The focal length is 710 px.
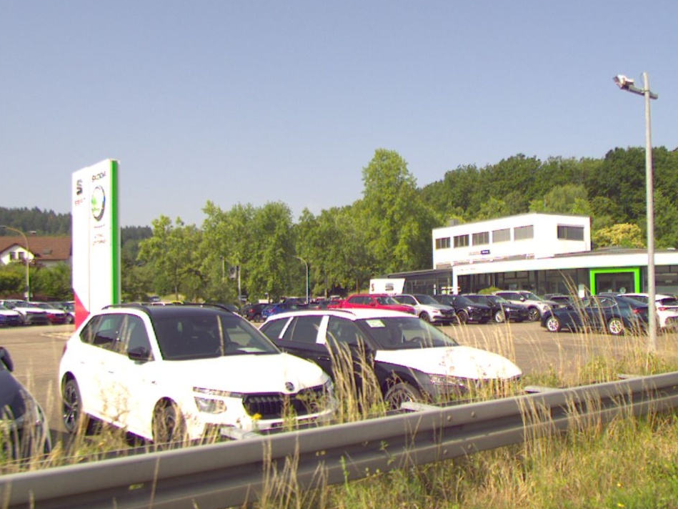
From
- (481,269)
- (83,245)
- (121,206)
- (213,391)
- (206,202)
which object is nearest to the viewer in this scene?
(213,391)

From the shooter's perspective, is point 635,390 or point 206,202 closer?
point 635,390

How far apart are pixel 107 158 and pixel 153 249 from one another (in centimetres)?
4123

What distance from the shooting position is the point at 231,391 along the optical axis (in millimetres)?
6512

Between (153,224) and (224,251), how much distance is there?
27.3ft

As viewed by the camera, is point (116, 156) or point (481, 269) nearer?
point (116, 156)

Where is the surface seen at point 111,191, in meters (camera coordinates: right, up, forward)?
(-7.81, 2.06, 24.43)

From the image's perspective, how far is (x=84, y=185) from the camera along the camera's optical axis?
26.4 m

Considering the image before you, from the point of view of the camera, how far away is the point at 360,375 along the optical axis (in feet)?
29.0

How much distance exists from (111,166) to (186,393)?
19.6 meters

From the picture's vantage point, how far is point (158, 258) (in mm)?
64934

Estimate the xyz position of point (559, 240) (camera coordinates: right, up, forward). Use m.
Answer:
(24.58, 1.44, 79.53)

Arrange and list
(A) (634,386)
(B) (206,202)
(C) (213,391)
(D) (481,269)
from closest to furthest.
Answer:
(A) (634,386)
(C) (213,391)
(D) (481,269)
(B) (206,202)

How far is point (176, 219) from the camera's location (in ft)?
222

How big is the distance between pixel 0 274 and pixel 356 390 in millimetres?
68997

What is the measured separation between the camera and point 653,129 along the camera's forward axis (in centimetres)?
1355

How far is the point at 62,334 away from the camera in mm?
2833

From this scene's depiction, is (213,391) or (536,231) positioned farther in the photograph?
(536,231)

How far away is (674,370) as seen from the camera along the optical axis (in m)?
5.87

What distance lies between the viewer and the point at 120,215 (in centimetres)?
2455

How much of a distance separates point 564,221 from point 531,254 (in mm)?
5792

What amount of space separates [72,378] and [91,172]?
60.7 ft

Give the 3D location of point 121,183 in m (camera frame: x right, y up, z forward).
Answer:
(-7.57, 2.37, 24.70)
